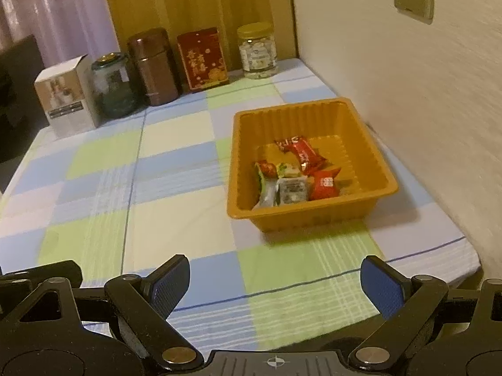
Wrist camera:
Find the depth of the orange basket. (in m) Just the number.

0.613

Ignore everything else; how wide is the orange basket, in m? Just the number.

0.217

